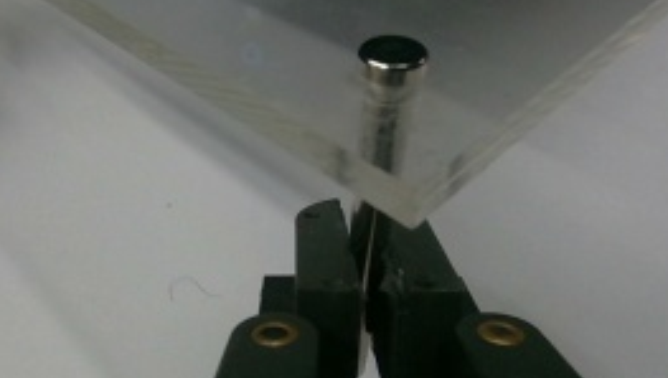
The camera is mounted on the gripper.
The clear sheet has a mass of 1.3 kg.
Say the depth of the spot at x=392, y=87. Reply in plain English.
Maybe 6.6 centimeters.
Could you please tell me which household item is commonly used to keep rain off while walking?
An umbrella
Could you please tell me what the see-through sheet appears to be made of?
It appears to be made of clear plastic, such as acrylic.
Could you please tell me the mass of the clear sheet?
1.3 kg
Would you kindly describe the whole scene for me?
A pair of dark gripper jaws with brass-coloured rings reaches in from the bottom of the photo, close to the corner of a clear sheet. A small, shiny, round-topped metal piece stands out near that corner. The background is a plain, pale surface with soft shadows.
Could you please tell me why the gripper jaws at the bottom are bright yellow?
They aren't yellow; they're dark, nearly black.
the depth at the spot at pixel x=542, y=49? Reply in plain English.
Depth: 14.7 centimeters.
